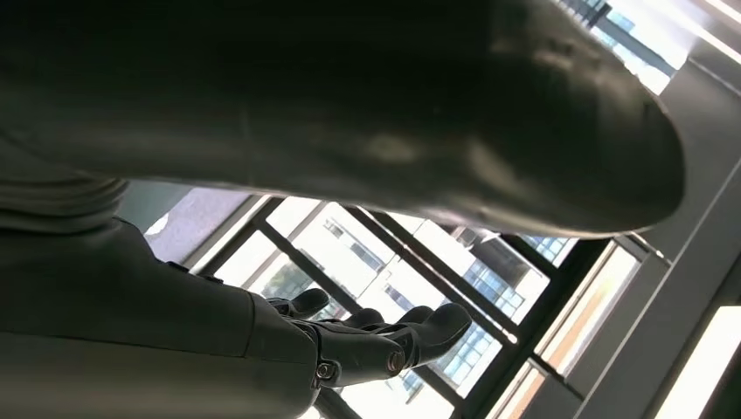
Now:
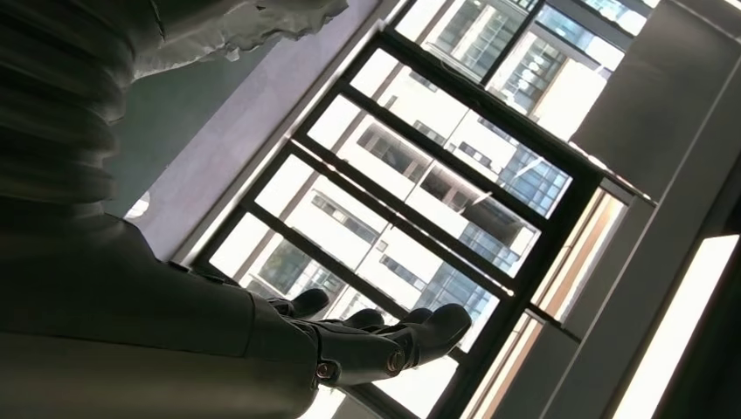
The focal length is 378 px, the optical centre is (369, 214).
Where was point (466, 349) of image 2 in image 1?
[463, 394]
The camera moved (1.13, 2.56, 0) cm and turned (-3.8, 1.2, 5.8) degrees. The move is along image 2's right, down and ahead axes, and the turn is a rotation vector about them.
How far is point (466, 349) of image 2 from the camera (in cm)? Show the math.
Same point in image 1: (463, 394)
Lens distortion: small
With the camera's turn undone = (463, 394) rotated by (3.8, -1.2, -5.8) degrees = (468, 354)
Shift in y = 354 − 349 = 5 px, too small to triangulate
Depth ≈ 232.6 cm
